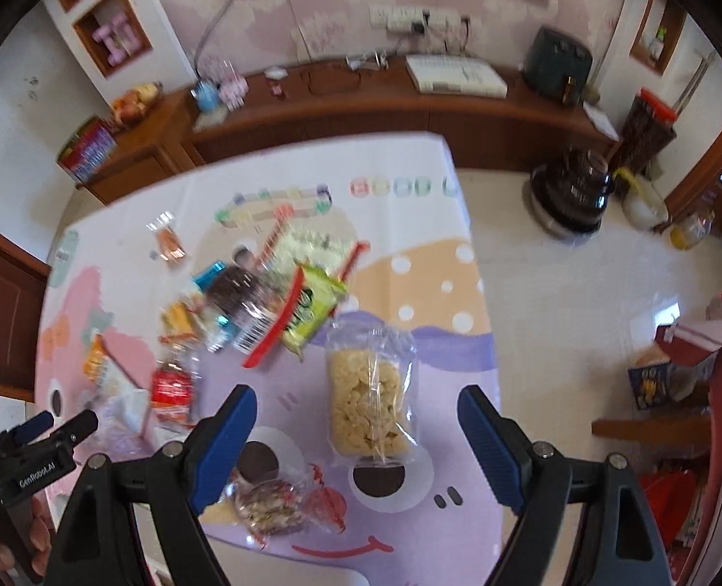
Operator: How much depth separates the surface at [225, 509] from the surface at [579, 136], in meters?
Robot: around 0.623 metres
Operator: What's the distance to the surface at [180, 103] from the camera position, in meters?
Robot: around 0.769 metres
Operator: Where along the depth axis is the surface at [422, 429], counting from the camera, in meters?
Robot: around 0.204 metres
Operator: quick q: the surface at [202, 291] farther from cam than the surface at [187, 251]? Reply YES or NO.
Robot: NO
